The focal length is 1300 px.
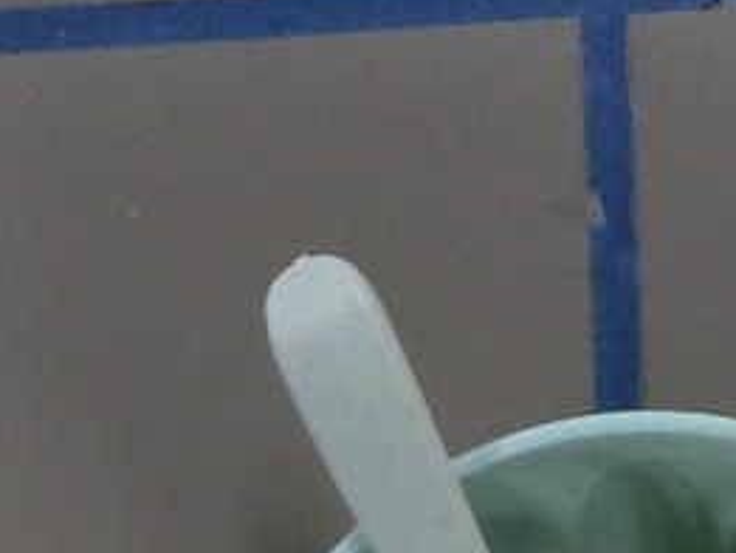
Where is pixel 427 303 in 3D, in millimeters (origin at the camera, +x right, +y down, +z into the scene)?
(12, 5, 262)

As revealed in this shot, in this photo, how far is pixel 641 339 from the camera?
0.25 meters

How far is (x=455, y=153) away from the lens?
10.33 inches

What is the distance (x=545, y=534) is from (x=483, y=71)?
3.66 inches

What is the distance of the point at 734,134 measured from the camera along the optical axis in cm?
25.0

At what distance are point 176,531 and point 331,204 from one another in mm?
72

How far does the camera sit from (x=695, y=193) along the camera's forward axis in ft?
0.82

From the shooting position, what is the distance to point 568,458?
0.677ft

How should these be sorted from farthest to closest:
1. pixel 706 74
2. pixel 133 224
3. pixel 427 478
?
pixel 133 224, pixel 706 74, pixel 427 478

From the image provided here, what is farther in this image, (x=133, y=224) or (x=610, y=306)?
(x=133, y=224)

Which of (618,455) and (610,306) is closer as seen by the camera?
(618,455)

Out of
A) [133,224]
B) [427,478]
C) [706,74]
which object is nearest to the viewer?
[427,478]

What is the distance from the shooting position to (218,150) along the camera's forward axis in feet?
0.90

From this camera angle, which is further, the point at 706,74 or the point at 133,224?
the point at 133,224

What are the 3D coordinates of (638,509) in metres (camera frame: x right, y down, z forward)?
(0.047, 0.040, 0.223)

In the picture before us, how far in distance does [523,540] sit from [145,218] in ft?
0.34

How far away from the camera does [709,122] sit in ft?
0.82

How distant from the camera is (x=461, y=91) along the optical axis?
10.35 inches

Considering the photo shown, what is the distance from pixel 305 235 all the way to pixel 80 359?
5.3 cm

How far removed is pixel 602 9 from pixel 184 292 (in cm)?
10.2

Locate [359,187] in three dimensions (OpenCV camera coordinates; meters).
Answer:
(-0.002, -0.018, 0.266)

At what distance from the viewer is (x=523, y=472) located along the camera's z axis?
21.1cm

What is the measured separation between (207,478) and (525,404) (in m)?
0.07
